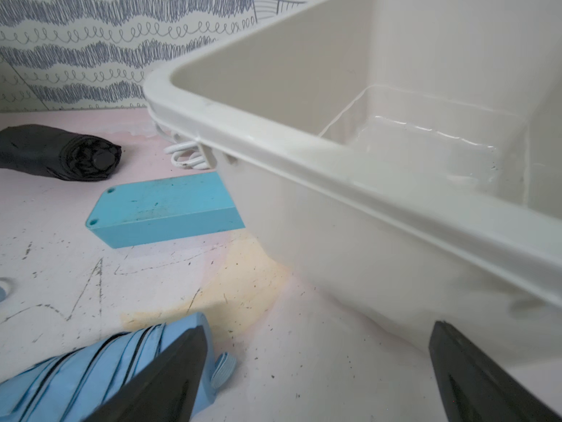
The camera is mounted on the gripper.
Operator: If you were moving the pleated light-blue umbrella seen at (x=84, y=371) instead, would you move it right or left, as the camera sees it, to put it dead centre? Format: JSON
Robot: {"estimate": "right"}
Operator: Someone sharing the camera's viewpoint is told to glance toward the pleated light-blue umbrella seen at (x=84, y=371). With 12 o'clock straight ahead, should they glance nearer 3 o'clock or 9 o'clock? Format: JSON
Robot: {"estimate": "9 o'clock"}
